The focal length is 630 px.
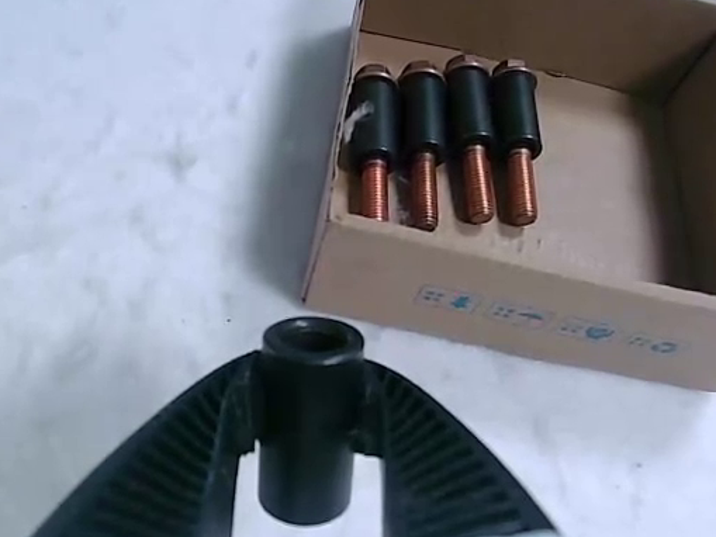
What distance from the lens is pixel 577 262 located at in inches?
9.44

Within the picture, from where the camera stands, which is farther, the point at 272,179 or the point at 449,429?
the point at 272,179

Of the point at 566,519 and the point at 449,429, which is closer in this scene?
the point at 449,429

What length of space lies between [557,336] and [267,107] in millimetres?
143

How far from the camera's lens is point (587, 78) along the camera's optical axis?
28.4 cm

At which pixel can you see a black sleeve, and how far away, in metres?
(310, 428), 0.122 metres

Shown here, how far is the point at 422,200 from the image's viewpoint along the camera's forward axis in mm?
229

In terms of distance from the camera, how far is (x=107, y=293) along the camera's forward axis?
0.201m

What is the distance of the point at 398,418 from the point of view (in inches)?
4.42

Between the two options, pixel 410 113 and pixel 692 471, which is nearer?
pixel 692 471

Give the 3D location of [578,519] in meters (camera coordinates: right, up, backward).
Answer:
(0.066, -0.075, -0.191)

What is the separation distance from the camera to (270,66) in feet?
0.880

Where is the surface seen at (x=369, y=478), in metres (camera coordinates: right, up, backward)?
(0.003, -0.062, -0.185)

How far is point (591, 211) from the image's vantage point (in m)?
0.254

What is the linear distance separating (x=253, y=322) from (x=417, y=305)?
5.3 cm

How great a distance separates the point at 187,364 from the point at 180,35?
0.491ft

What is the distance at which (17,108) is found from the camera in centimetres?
23.3

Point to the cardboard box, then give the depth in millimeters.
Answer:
(514, 311), 192 millimeters

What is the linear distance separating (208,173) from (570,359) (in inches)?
5.63
